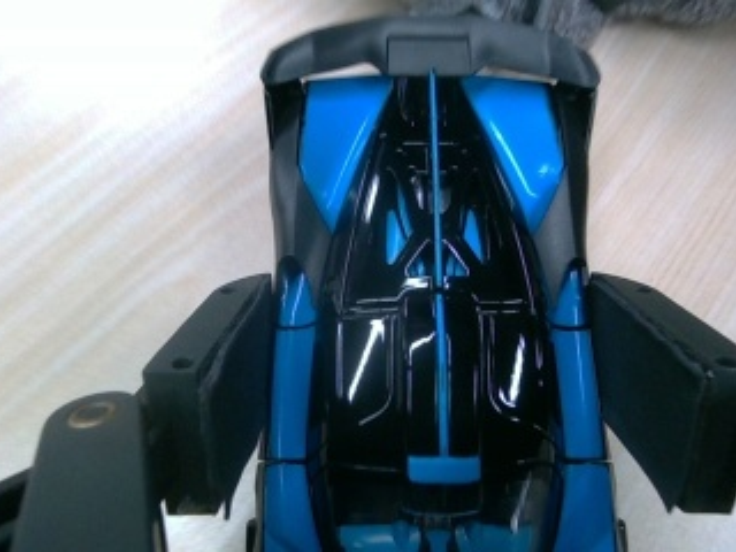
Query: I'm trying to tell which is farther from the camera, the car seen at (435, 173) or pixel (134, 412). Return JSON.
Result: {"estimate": "car seen at (435, 173)"}
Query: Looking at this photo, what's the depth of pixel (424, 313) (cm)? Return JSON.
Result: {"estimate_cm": 8.6}
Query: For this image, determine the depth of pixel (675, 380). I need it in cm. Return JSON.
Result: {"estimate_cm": 6.7}
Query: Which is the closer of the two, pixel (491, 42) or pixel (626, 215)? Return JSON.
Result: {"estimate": "pixel (491, 42)"}
